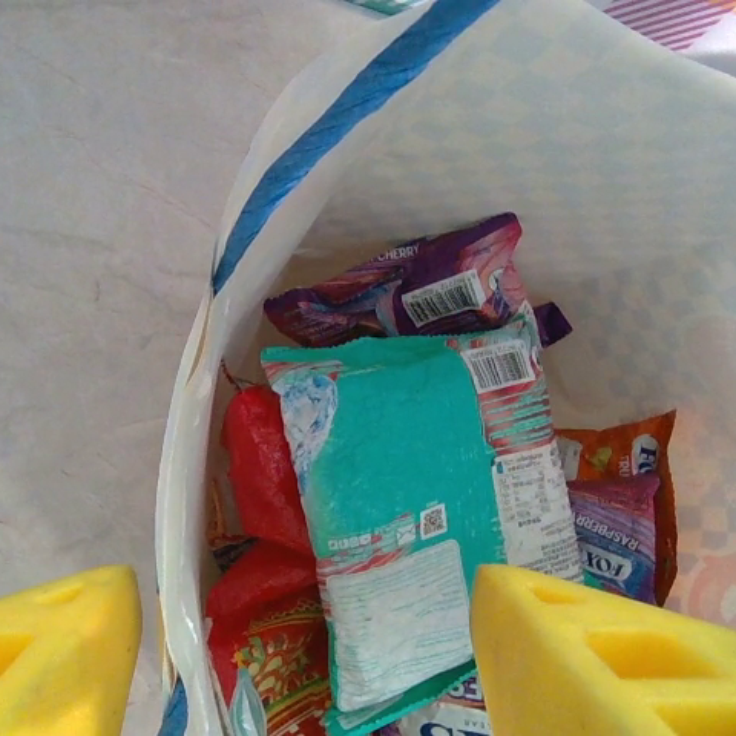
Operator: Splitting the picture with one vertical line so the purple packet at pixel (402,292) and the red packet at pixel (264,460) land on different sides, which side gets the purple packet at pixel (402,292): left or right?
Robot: Right.
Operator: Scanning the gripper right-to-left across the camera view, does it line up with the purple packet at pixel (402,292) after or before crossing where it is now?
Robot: Before.
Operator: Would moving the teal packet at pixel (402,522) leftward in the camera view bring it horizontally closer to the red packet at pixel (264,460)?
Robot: Yes.
